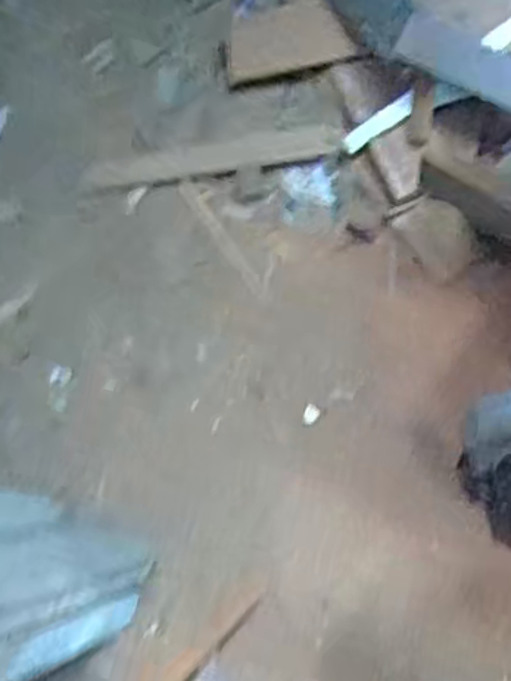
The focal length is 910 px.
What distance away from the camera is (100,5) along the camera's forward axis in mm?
1538

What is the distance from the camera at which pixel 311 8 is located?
145.4 centimetres

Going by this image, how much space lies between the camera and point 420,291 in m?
1.407

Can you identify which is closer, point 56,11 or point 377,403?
point 377,403

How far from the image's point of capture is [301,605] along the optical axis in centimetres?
128.6

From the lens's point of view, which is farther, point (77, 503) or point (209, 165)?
point (209, 165)

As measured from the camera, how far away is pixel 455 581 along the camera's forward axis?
1.281m

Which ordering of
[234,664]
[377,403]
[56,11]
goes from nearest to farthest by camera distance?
1. [234,664]
2. [377,403]
3. [56,11]

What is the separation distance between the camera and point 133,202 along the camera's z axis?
1.483 meters

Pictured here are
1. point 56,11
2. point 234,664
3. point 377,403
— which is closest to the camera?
point 234,664

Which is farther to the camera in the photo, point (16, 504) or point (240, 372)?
point (240, 372)

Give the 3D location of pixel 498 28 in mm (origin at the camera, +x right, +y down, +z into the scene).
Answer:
(348, -446, 1288)

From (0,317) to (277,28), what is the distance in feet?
2.122

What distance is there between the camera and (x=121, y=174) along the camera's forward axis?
4.894 feet

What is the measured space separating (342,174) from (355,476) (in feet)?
1.559

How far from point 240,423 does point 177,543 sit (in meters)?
0.198

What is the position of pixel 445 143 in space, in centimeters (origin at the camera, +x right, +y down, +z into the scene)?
(28.6, -29.5, 135.6)

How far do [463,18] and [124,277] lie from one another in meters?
0.635

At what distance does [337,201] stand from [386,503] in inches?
18.69

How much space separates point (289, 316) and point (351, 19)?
1.534 feet

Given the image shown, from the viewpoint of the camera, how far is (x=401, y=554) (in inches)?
51.17

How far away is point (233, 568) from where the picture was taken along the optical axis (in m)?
1.293

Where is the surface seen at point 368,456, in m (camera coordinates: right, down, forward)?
(0.170, 0.173, 1.349)
